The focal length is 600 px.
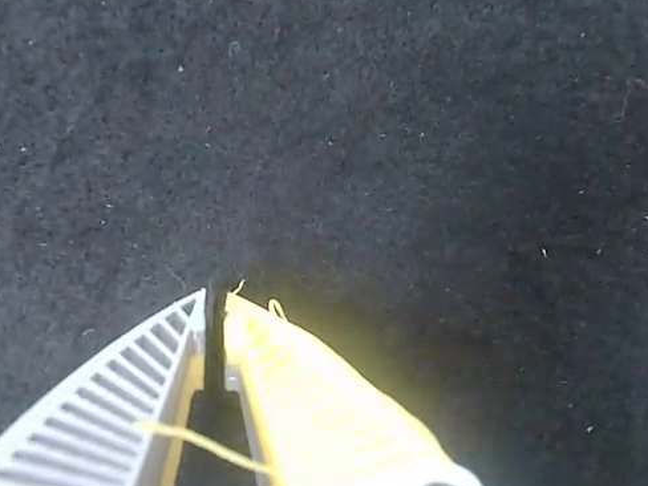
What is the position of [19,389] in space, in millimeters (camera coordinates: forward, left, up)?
(128, 66, -32)

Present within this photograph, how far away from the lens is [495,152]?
0.145 m

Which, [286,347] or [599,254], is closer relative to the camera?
[286,347]

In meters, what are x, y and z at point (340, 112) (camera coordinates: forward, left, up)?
(0.140, -0.004, 0.030)

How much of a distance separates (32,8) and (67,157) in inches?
1.37

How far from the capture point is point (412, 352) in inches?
5.56

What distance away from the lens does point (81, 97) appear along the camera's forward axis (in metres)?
0.131

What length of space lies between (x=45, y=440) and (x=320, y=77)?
94 mm

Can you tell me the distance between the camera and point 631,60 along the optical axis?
150mm

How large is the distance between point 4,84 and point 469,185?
10.8cm

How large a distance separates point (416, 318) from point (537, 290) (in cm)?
2.9

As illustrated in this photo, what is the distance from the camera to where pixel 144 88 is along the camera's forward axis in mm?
133

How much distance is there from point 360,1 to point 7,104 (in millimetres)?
84

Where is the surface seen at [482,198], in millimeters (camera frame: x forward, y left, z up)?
(144, -37, 11)

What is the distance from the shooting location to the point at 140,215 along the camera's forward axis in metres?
0.133

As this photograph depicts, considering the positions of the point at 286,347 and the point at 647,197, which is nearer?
the point at 286,347

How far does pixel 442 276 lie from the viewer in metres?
0.143

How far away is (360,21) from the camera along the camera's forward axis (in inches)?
5.53

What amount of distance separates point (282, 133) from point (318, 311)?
4.2 centimetres

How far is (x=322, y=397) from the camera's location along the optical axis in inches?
3.78

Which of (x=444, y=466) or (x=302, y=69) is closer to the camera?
(x=444, y=466)
